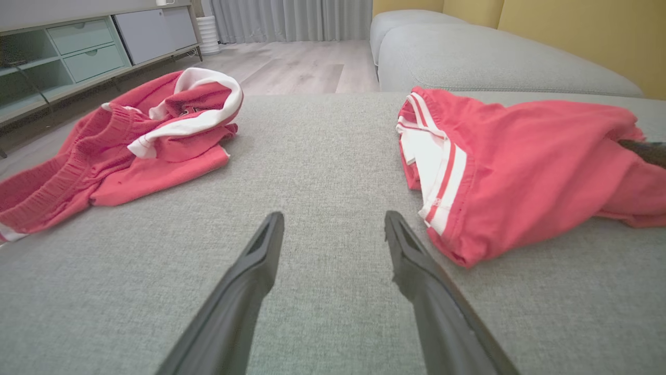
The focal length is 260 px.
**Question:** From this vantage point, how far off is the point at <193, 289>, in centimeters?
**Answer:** ~16 cm

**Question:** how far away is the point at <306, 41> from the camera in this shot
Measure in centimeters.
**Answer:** ~323 cm

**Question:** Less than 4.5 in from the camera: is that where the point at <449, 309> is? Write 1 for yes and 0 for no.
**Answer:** 1

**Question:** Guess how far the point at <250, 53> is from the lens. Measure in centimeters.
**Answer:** ~272 cm

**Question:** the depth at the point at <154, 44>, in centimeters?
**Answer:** ~191 cm

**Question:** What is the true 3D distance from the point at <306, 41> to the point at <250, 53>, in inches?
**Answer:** ~34 in

